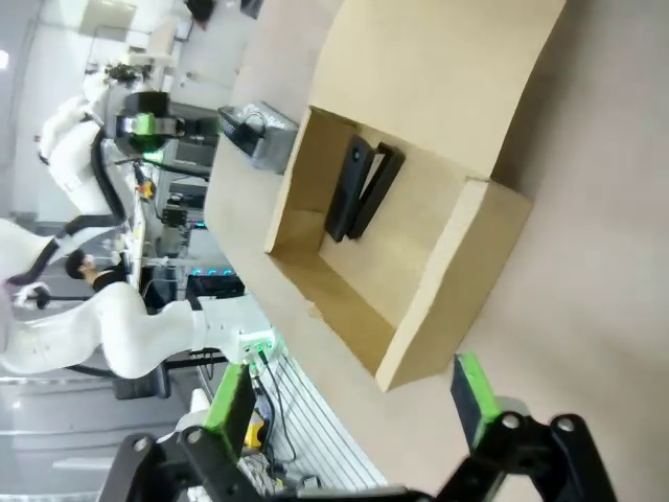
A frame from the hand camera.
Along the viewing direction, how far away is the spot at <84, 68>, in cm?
~390.5 cm.
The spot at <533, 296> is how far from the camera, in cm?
~27.7 cm.
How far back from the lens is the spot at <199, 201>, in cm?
~218.1 cm.
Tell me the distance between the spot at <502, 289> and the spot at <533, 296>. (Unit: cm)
~3.1 cm.
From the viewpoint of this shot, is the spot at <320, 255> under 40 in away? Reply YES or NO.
YES.
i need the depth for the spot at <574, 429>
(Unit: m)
~0.083 m.
